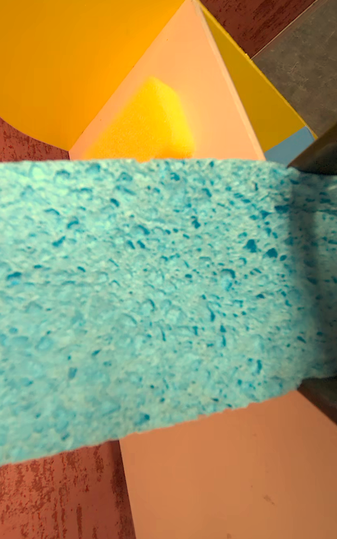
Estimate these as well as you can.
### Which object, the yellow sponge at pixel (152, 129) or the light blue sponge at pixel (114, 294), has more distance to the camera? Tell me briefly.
The yellow sponge sits farther back.

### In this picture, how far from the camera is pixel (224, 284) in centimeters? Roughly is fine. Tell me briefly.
Depth: 8 cm.

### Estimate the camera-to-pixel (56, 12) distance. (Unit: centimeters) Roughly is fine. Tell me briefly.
Pixel (56, 12) sits about 22 cm away.

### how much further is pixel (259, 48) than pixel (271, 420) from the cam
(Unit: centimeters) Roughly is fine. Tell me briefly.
52 cm.

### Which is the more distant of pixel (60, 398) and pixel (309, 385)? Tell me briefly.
The farther one is pixel (309, 385).

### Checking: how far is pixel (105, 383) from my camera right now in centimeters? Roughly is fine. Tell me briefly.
About 6 cm.

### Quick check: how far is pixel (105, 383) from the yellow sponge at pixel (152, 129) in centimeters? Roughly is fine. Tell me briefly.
20 cm or so.

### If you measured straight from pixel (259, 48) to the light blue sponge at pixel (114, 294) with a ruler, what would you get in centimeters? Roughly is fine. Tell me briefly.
approx 85 cm

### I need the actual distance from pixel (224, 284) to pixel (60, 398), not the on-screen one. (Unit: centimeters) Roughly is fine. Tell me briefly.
Close to 5 cm.

